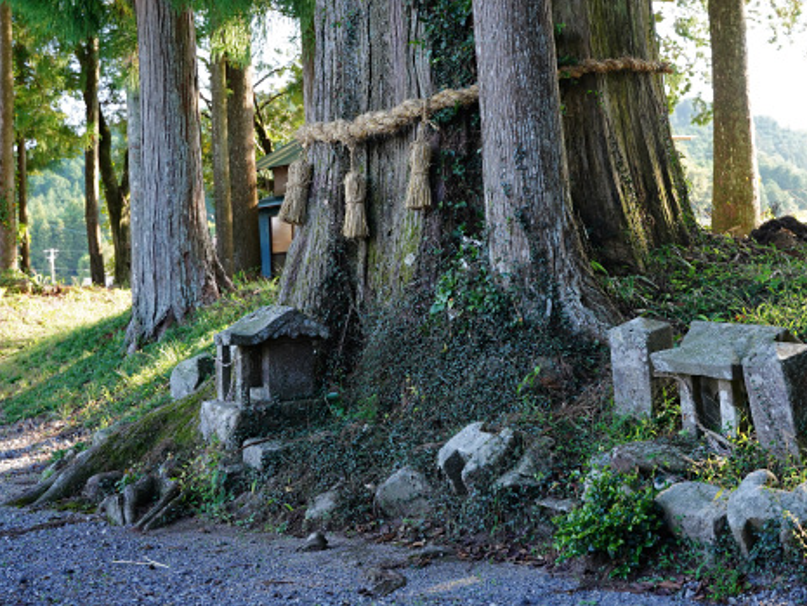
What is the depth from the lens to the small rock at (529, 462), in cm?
368.8
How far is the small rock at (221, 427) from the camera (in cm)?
499.2
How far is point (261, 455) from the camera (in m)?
4.625
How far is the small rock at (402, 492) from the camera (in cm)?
402.3
